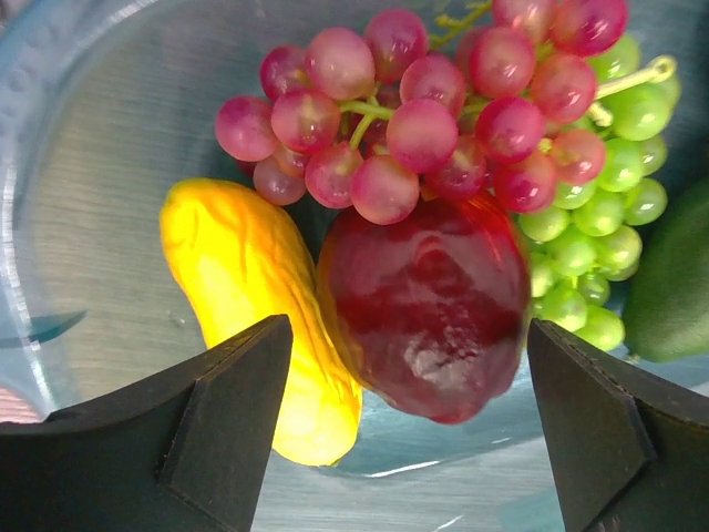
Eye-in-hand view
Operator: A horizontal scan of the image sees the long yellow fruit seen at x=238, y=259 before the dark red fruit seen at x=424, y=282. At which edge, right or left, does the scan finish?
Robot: Right.
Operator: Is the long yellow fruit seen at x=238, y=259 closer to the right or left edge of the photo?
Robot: Left.
